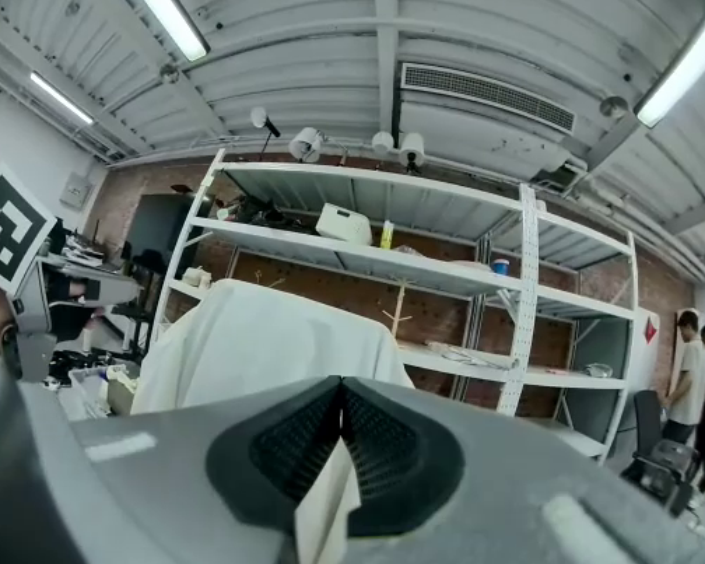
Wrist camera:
1. Depth estimate for the surface at [385, 195], please. I need it in m. No need to be exact. Number only.
1.2
2. Does the gap between the lens and the surface at [463, 337] exceed 3m?
no
3. What depth does the camera see the surface at [390, 123] at? I need it in m. No need to be exact. Number only.
1.5
